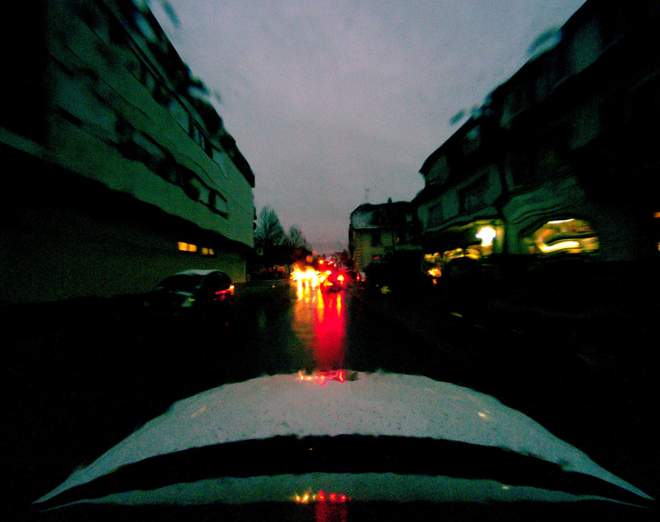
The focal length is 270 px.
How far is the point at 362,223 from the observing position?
34.9 m

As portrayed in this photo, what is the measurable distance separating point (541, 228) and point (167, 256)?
16141mm

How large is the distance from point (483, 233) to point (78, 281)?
52.7 feet

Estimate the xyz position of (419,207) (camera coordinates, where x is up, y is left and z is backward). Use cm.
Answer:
(441, -758, -2297)

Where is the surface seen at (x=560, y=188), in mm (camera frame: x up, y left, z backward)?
(2595, -8450, -9943)

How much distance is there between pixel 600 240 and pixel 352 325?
8410 mm

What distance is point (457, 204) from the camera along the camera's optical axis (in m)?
17.1

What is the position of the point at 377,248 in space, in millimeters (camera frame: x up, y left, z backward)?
(1570, -5942, -34100)

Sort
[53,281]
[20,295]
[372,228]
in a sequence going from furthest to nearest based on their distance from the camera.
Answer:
[372,228] > [53,281] > [20,295]

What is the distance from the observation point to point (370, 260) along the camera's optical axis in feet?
112

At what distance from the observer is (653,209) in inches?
303

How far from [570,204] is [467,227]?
608 centimetres

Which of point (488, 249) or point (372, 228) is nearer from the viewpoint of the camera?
point (488, 249)

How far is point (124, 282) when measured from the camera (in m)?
9.68

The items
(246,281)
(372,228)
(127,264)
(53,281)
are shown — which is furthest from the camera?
(372,228)

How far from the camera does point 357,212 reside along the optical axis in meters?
36.4

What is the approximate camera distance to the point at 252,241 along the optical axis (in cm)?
2957

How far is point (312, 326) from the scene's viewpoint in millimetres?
7409

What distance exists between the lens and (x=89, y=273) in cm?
823

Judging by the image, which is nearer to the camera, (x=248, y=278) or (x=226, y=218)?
(x=226, y=218)

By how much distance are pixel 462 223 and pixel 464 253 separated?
262cm

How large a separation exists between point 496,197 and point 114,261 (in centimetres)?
1635

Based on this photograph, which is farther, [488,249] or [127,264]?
[488,249]
